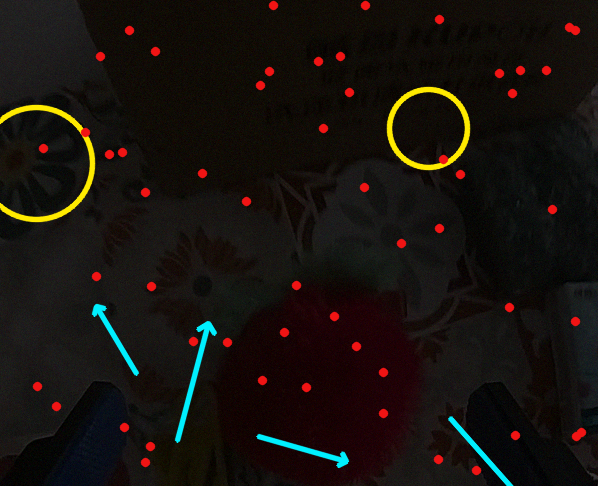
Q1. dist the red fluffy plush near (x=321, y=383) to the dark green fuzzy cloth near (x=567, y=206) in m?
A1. 0.153 metres

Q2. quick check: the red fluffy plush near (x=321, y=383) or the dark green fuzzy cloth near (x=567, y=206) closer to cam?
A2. the red fluffy plush

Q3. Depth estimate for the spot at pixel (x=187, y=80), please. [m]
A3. 0.162 metres

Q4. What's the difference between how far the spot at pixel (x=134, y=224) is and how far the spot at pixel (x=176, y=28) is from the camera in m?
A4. 0.105 metres

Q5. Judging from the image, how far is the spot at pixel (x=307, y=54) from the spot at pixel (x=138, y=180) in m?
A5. 0.125 metres

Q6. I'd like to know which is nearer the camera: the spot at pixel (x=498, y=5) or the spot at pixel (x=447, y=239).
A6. the spot at pixel (x=498, y=5)

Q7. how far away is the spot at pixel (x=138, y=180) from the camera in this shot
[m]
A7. 0.251 metres

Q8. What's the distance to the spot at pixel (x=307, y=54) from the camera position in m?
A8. 0.164 metres

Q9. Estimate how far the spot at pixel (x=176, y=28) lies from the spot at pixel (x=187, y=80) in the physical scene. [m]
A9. 0.026 metres

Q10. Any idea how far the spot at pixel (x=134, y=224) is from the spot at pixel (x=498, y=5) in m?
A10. 0.190 metres

